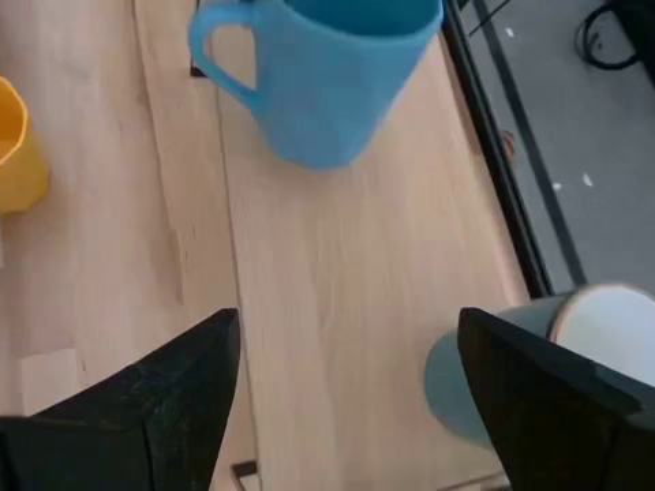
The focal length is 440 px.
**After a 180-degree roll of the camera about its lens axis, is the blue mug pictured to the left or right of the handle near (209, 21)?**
left

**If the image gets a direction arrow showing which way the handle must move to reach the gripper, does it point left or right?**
right

